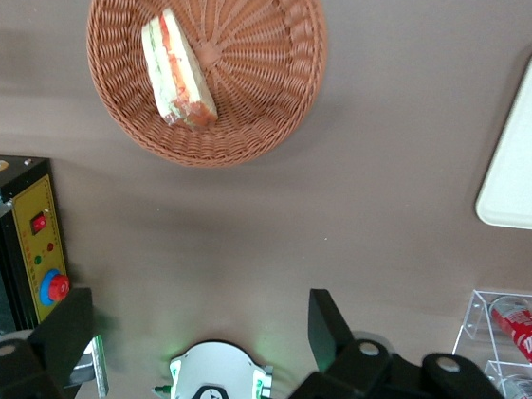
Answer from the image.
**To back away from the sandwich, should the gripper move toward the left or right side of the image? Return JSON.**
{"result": "right"}

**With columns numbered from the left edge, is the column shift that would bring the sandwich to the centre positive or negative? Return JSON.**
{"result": "positive"}

